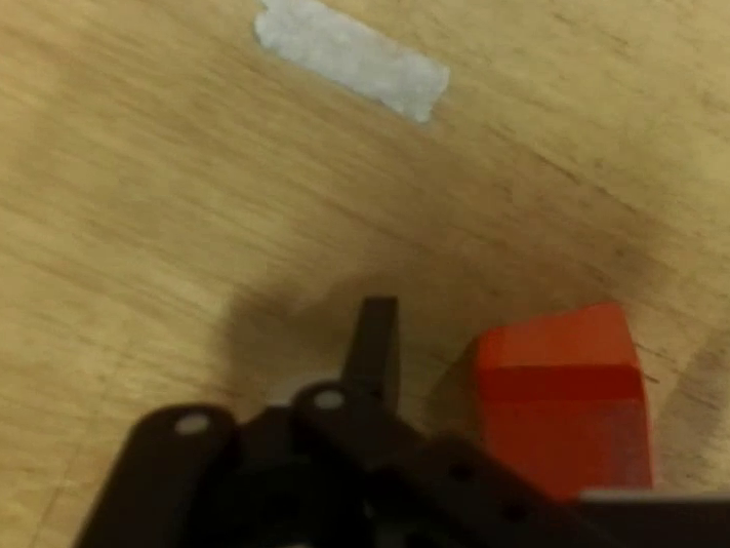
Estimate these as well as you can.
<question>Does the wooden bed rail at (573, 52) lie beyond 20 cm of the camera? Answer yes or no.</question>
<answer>I can't answer that: there isn't a wooden bed rail in the photo.</answer>
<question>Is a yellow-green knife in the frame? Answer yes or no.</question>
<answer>no</answer>
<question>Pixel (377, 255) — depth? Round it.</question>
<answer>17 cm</answer>
